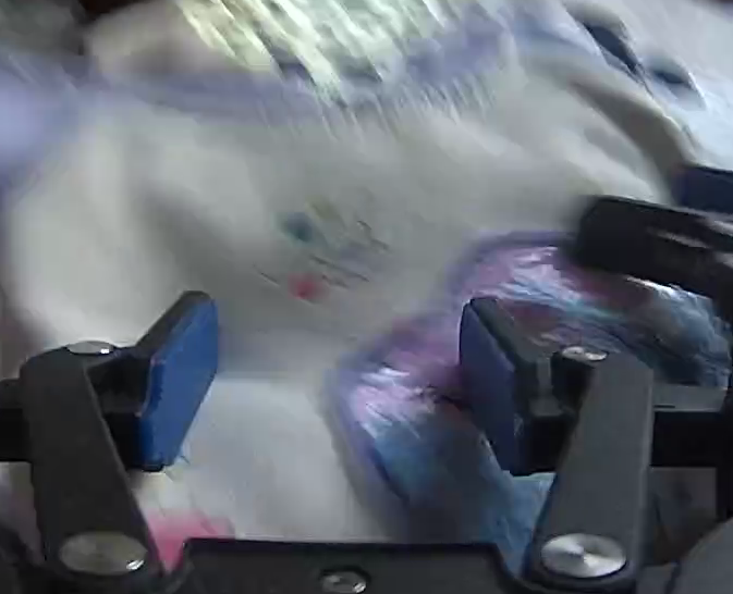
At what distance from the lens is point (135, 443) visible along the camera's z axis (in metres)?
0.102

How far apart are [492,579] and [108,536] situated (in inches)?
1.28

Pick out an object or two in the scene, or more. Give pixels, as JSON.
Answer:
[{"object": "garment", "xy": [232, 212]}]

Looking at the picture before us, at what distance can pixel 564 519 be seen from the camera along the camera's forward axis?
7.1cm

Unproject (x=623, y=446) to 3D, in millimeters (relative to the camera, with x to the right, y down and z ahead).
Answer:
(27, 17, 82)

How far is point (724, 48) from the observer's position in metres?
0.787

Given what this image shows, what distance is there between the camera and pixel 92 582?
0.061m

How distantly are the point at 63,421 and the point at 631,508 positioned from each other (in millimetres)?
59

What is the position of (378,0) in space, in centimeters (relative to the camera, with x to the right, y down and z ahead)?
(1.2, -26.8, 70.4)

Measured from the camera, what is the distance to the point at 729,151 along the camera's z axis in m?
0.610

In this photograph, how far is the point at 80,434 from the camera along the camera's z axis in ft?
0.273

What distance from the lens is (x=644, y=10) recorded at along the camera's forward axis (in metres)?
0.820

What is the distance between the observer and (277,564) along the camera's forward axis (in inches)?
2.60
